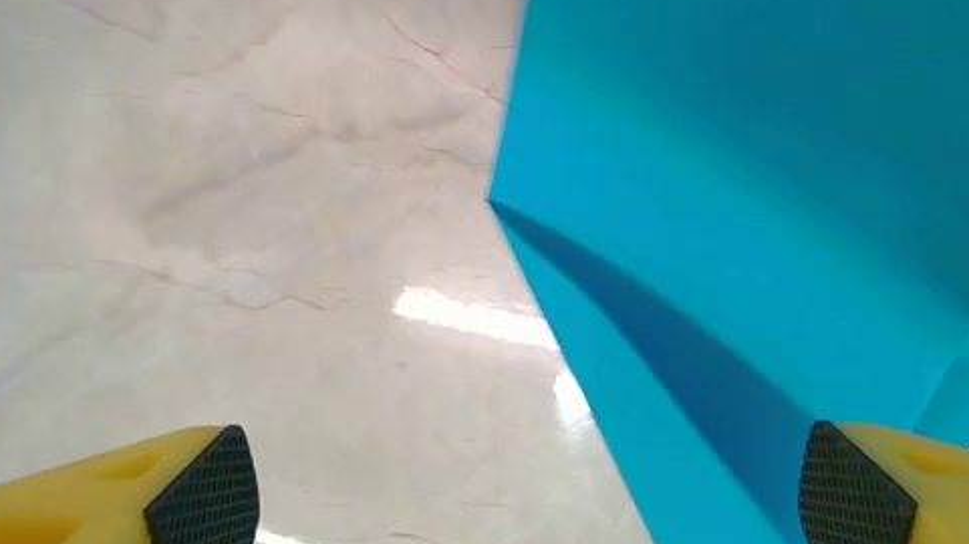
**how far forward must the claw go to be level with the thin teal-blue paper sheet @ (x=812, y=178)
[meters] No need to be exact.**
0.07

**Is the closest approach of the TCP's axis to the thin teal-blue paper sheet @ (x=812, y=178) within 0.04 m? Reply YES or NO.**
NO

